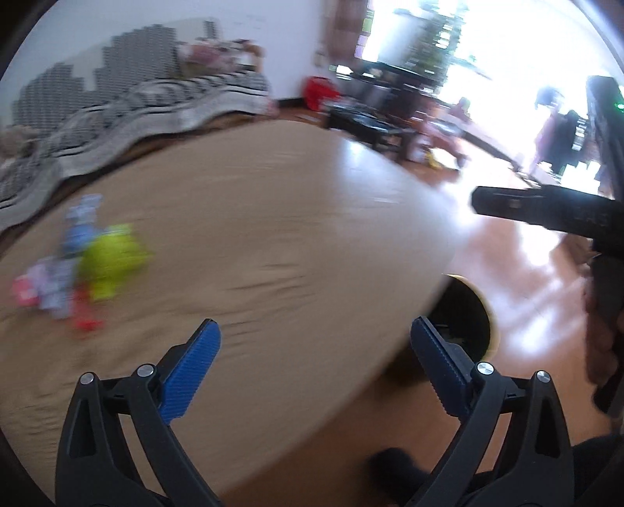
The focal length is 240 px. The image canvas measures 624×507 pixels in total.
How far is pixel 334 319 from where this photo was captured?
21.8 centimetres

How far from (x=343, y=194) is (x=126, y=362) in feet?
1.147

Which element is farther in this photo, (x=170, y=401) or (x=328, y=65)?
(x=328, y=65)

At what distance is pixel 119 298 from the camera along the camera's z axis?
19.5 cm

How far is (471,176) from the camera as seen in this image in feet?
5.411

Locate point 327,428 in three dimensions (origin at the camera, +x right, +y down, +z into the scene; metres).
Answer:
(0.037, 0.444, 0.490)

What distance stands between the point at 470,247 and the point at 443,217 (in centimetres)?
87.1

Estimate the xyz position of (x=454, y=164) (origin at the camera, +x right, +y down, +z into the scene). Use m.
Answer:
(1.190, -0.743, 1.665)

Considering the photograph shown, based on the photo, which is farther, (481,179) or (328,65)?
(328,65)

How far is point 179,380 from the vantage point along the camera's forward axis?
0.215 feet

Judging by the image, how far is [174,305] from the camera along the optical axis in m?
0.204

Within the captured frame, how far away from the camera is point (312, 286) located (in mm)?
239

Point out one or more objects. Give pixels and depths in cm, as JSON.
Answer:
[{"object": "wooden table", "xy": [273, 242], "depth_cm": 27.2}]

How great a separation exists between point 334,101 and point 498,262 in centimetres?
201.0

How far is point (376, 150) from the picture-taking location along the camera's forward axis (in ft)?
3.720

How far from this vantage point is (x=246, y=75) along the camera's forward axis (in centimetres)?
93.1

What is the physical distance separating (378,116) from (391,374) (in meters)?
1.443

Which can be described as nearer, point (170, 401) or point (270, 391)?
point (170, 401)
